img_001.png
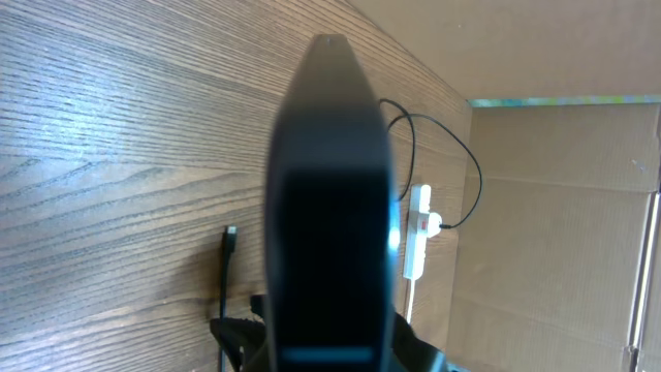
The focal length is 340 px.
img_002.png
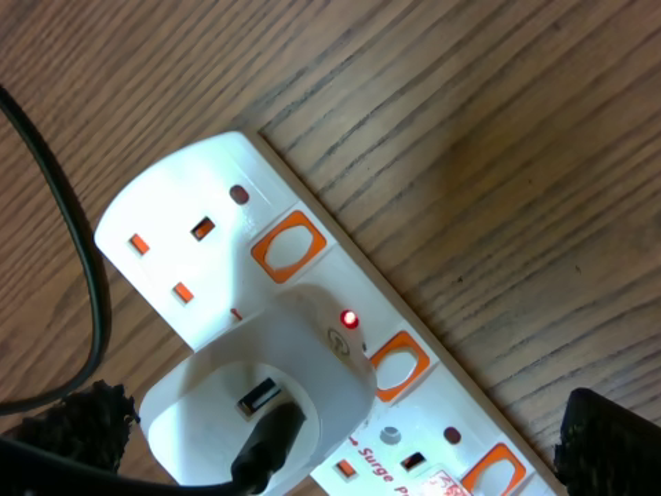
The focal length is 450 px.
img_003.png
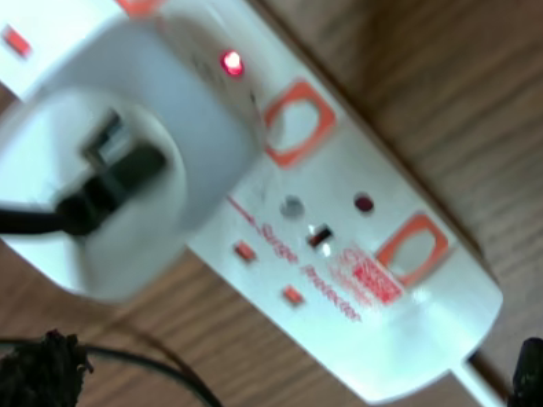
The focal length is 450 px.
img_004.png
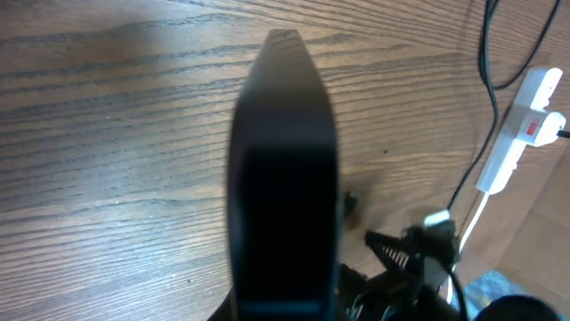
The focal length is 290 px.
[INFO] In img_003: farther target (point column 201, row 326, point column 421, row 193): Point column 201, row 326
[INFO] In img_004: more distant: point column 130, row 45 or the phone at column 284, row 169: Point column 130, row 45
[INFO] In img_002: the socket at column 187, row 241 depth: 15 cm
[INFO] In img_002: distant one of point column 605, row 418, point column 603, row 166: Point column 603, row 166
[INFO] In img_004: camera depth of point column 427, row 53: 29 cm
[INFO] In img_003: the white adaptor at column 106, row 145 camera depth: 10 cm
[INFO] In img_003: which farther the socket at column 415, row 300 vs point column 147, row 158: The socket at column 415, row 300
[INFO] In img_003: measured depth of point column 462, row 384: 19 cm
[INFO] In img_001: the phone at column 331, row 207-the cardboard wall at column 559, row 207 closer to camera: The phone
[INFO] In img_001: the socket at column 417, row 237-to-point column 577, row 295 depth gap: 15 cm
